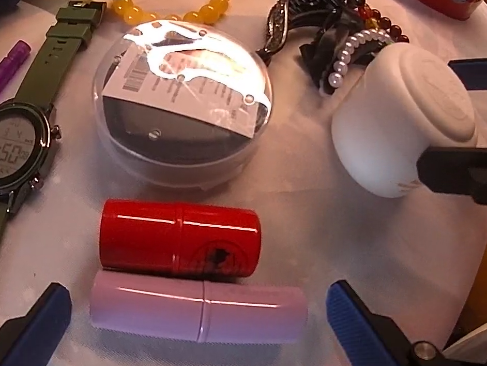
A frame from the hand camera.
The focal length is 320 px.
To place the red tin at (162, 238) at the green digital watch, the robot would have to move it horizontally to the left in the image.
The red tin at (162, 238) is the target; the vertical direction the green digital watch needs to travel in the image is down.
